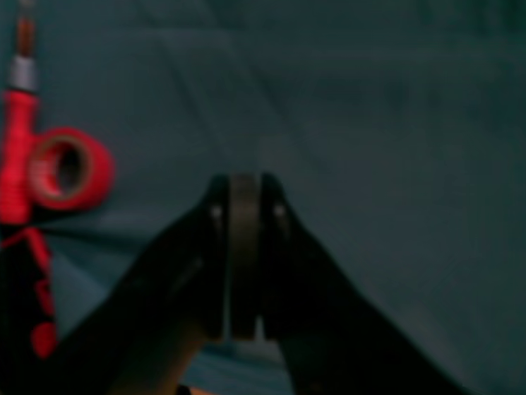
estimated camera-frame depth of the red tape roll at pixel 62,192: 0.23 m
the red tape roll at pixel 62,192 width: 0.05 m
